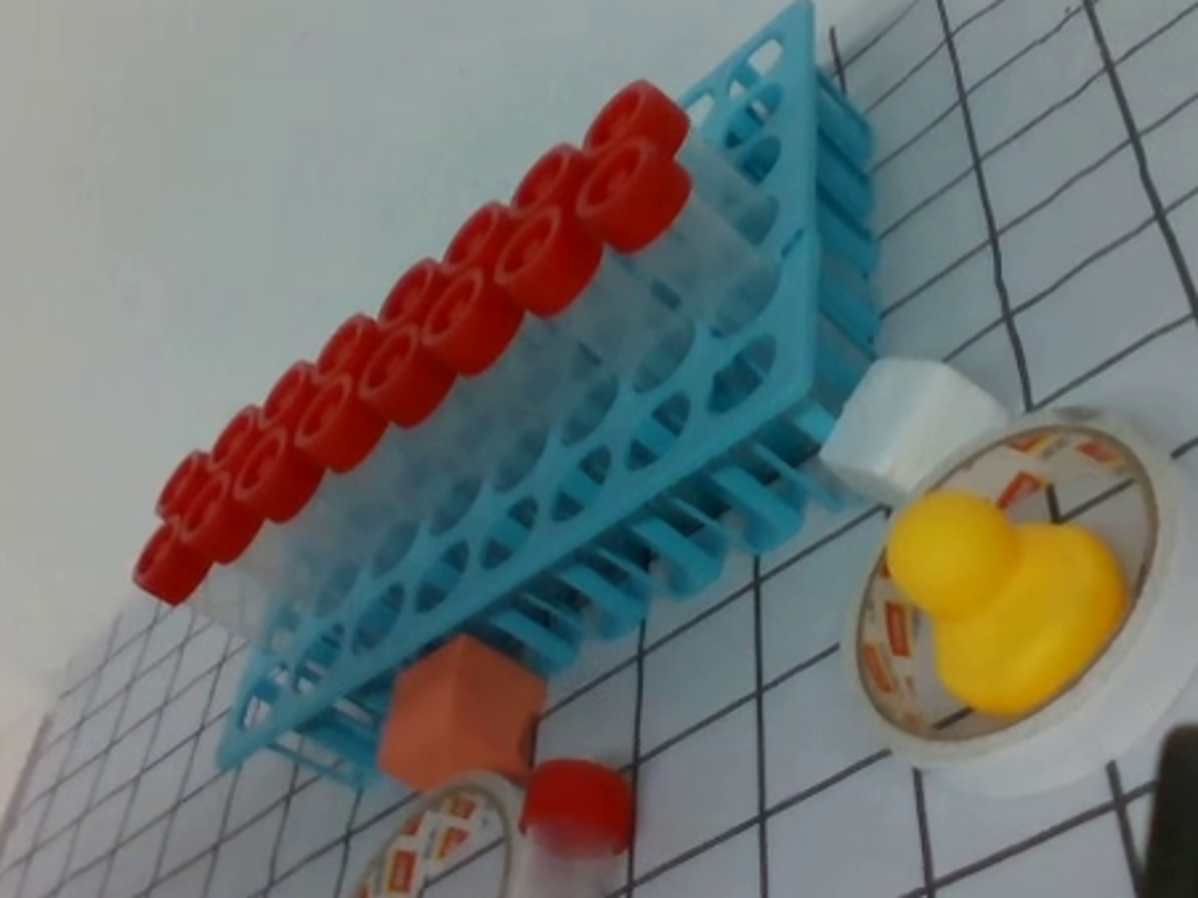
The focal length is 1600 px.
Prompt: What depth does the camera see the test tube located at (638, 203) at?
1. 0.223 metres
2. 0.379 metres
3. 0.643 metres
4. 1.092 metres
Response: 2.

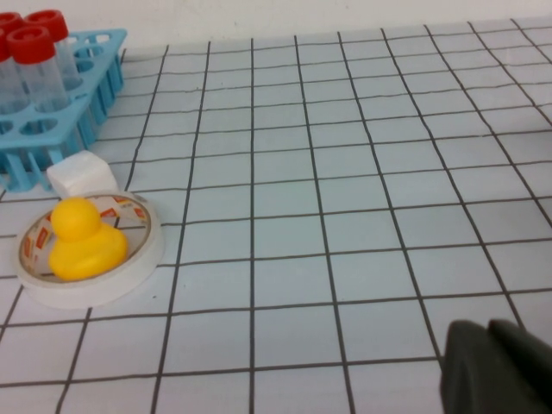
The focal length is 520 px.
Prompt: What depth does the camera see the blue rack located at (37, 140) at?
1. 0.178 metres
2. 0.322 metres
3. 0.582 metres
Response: 2.

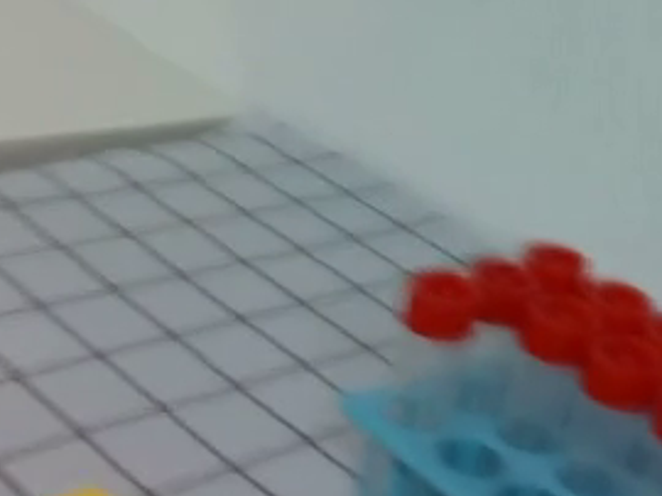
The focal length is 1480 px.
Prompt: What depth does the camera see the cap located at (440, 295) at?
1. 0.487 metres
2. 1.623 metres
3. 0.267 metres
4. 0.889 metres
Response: 1.

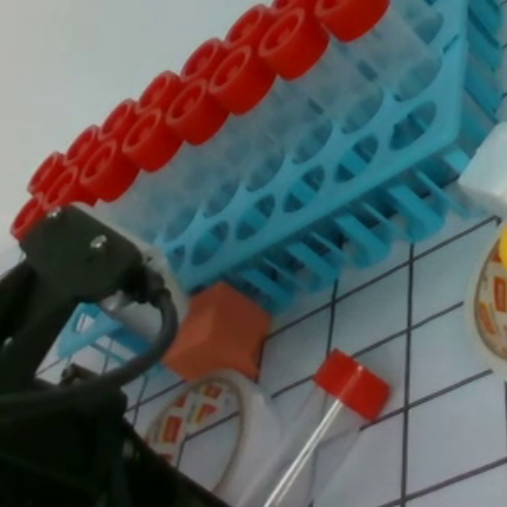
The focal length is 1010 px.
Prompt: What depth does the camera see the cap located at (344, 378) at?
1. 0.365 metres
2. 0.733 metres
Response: 1.

